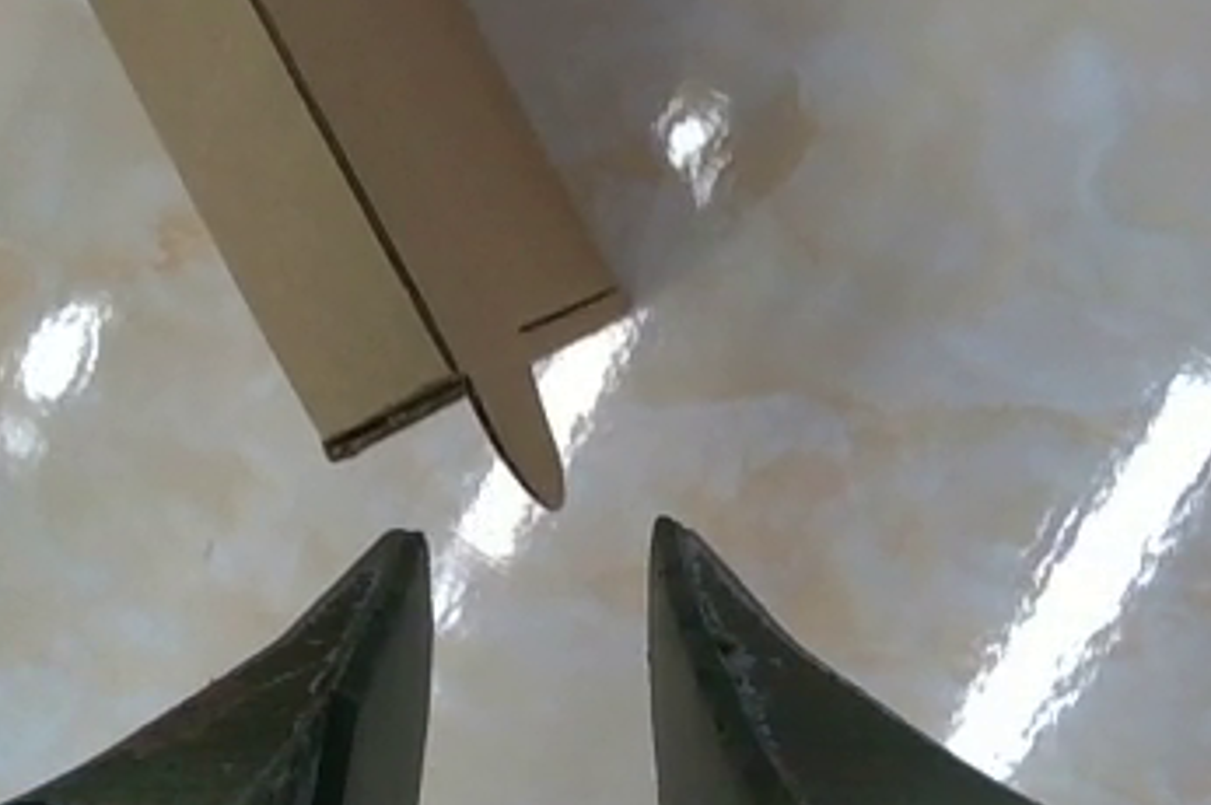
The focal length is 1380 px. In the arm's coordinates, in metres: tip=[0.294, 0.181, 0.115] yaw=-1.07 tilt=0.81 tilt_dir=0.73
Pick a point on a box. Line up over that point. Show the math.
Box: pixel (288, 26)
Where the gripper would land: (676, 436)
Offset right in the picture ≈ -0.037 m
Offset up in the picture ≈ 0.060 m
Picture right, in the arm's axes = (cos(yaw), sin(yaw)) = (cos(-1.07), sin(-1.07)) = (0.480, -0.877)
Picture up, in the arm's axes = (-sin(yaw), cos(yaw)) = (0.877, 0.480)
Move = offset right × picture right + offset up × picture up = -0.037 × (0.480, -0.877) + 0.060 × (0.877, 0.480) = (0.035, 0.061) m
Goal = tip + move = (0.294, 0.181) + (0.035, 0.061) = (0.329, 0.242) m
Length of the move = √(0.035² + 0.061²) = 0.070 m
Lined up before the move (within 0.02 m)? 0.070 ≥ 0.02, so no
